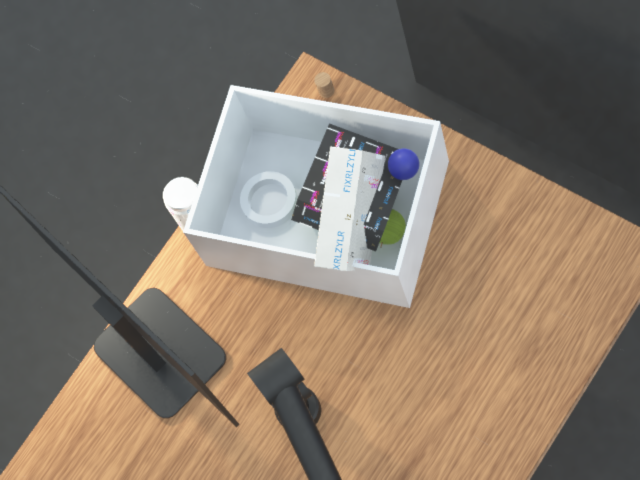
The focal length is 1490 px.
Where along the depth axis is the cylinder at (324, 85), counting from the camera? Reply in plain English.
The camera is separated from the cylinder at (324, 85) by 9.4 feet.

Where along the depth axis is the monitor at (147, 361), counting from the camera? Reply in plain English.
The camera is separated from the monitor at (147, 361) by 8.8 feet.

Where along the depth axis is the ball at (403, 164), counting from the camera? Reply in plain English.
The camera is separated from the ball at (403, 164) by 8.7 feet.

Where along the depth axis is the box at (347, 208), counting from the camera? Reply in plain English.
The camera is separated from the box at (347, 208) by 8.3 feet.

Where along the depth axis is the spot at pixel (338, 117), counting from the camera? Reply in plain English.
The camera is separated from the spot at pixel (338, 117) by 9.0 feet.

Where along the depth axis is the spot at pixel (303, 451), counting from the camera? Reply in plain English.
The camera is separated from the spot at pixel (303, 451) by 7.5 feet.

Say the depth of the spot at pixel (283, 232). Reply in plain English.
The z-distance from the camera to the spot at pixel (283, 232) is 9.2 feet.

